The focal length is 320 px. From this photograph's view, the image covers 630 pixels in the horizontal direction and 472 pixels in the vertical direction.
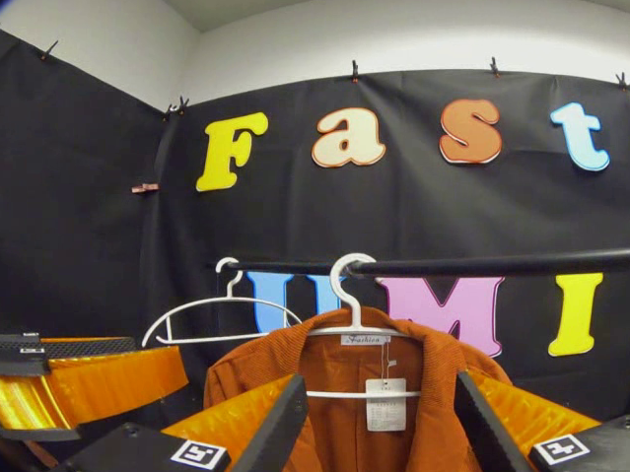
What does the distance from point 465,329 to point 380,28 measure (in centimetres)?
166.2

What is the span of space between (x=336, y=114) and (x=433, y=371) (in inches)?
34.94

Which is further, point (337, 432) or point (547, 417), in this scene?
point (337, 432)

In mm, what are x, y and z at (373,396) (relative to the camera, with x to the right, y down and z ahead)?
(59, 215, 321)

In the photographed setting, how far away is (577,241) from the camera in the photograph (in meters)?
0.64

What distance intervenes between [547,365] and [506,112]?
85.8cm

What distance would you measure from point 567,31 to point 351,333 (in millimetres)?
2060

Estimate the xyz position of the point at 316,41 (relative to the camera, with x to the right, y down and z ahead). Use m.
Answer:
(-0.049, -1.186, 1.407)

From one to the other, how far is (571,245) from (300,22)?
190.7 cm

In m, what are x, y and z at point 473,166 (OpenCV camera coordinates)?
(0.436, -0.226, 0.778)

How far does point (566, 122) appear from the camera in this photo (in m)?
0.69

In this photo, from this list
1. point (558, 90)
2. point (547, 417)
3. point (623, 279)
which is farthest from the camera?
point (558, 90)

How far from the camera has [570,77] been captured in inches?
27.50

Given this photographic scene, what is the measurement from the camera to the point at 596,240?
24.20 inches

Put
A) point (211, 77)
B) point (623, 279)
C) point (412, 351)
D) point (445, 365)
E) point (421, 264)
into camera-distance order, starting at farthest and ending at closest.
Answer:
point (211, 77), point (623, 279), point (412, 351), point (445, 365), point (421, 264)

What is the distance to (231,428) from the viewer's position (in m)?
0.10

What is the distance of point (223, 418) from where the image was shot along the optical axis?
0.10m

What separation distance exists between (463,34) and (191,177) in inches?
58.50

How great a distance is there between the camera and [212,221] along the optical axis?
39.80 inches

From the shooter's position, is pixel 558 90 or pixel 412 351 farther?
pixel 558 90

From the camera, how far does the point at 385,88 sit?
90.4 centimetres

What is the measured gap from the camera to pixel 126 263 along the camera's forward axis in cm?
98.7

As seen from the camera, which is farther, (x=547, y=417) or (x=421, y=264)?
(x=421, y=264)
